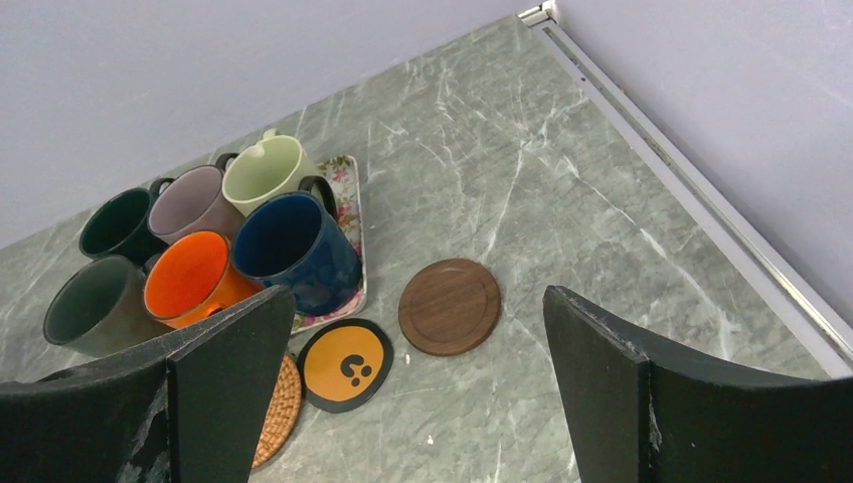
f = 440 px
**How far into the scene is the tan woven coaster at column 286, row 403, counting from the camera?**
0.367 m

**What lateral offset separates the tan woven coaster at column 286, row 403 from the gripper's fingertips?**
Left: 0.120 m

**Looking at the image, how far left or right of the fingertips is the orange cup?**
Left: 0.218 m

**Is the dark brown coaster at column 452, row 294 located at the right of the gripper, in this picture? Answer yes or no.**
Yes

